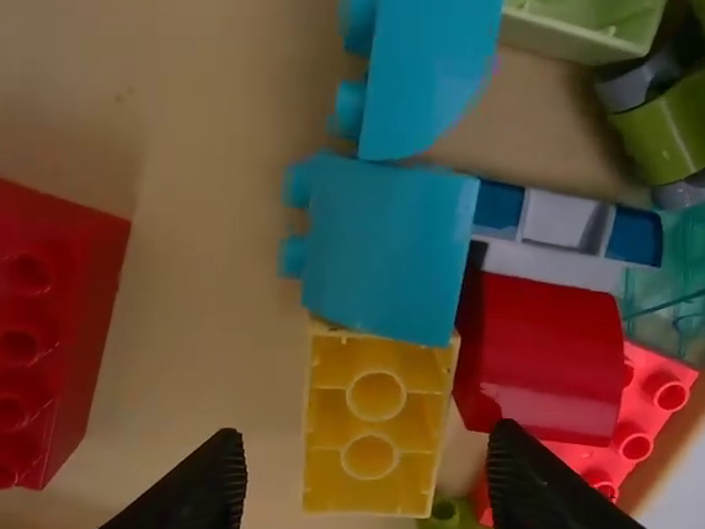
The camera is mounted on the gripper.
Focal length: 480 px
Estimate the true distance between the spot at pixel (588,225) and the curved blue plastic block at (384,247). Answer in inches. Leave out the unit. 2.1
Checking: how far is the yellow plastic block at (373,439) from my camera right now in inches? Leave out the unit. 4.5
From where this photo was taken, how far away is the curved blue plastic block at (384,247) in inches? Leave out the unit. 3.6
What's the distance from my viewpoint to the spot at pixel (169,164) in inches? Leave out the unit. 4.5
